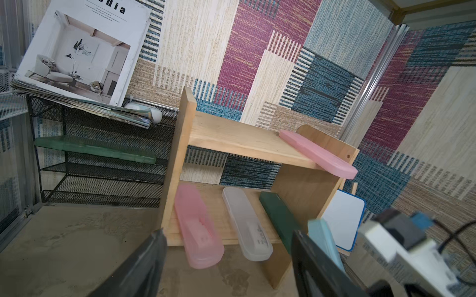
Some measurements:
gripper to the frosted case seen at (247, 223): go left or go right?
That's right.
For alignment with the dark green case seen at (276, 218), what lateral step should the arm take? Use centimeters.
Should be 13.1 cm right.
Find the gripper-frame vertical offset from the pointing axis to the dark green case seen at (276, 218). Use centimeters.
Move 29.8 cm down.
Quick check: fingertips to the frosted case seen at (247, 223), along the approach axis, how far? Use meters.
0.226 m.
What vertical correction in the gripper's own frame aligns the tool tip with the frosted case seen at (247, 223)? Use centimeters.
Shift 26.8 cm down.
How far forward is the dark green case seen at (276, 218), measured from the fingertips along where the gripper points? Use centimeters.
26.6 cm more.
